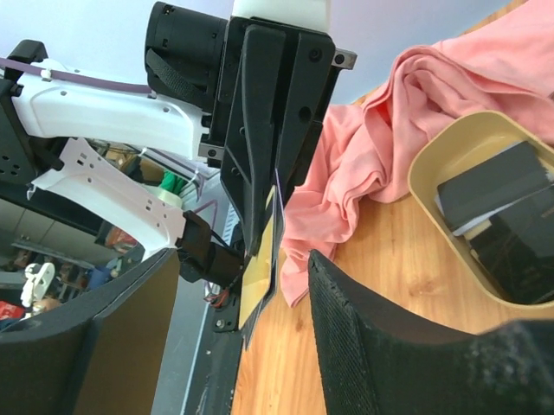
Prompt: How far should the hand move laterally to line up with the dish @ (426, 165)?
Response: About 17.9 cm to the right, I think.

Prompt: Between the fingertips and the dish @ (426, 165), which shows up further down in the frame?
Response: The fingertips are further down in the frame.

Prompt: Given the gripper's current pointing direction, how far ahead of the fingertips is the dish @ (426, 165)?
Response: It's 19.4 cm.

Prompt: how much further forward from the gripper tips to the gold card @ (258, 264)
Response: Still 2.4 cm.

